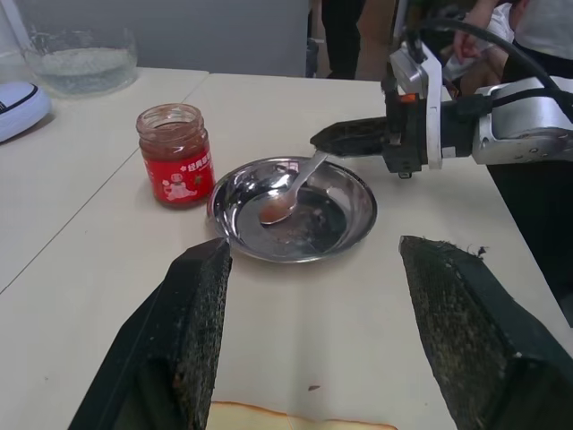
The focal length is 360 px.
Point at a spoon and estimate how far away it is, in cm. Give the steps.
Location: (279, 208)
Endpoints: (263, 224), (327, 154)
Span in the image = √((327 − 263)² + (224 − 154)²) = 95 px
Real span ≈ 8.7 cm
Depth = focal length × real span / span in the image = 360 × 8.7 / 95 = 33.0 cm
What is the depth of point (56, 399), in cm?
19.5
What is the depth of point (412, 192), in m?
0.344
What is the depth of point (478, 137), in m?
0.261
